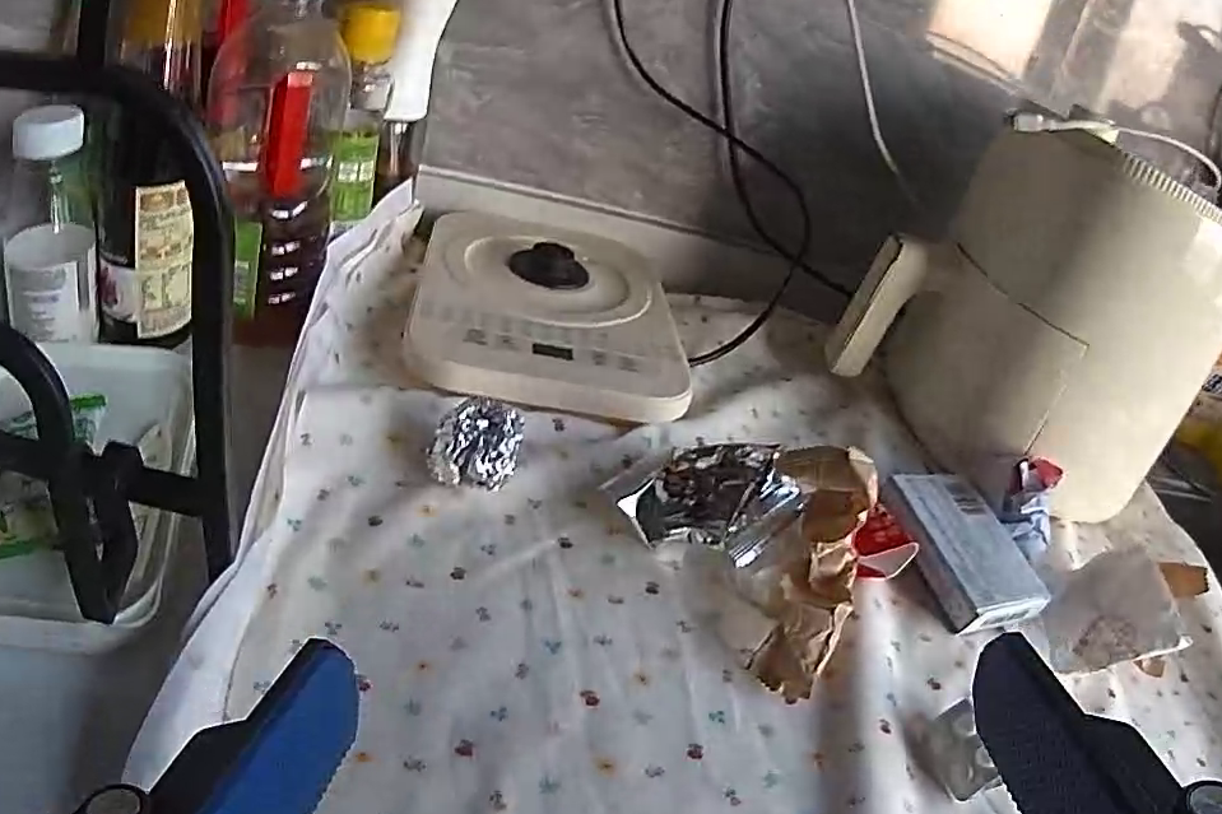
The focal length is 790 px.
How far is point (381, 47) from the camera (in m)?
0.41
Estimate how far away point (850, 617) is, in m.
0.37
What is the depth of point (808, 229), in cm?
64.6
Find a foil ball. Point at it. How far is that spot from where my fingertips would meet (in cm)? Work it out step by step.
Where the fingertips would meet: at (659, 631), depth ≈ 13.1 cm
Foil ball: at (474, 441), depth ≈ 35.5 cm
Ahead = object depth - fingertip depth = 35.5 - 13.1 = 22.4 cm
Right of the fingertips ≈ -8.5 cm
Down from the fingertips ≈ -2.8 cm
Total distance = sqrt(ahead^2 + right^2 + down^2) = sqrt(22.4^2 + (-8.5)^2 + (-2.8)^2) = 24.1 cm
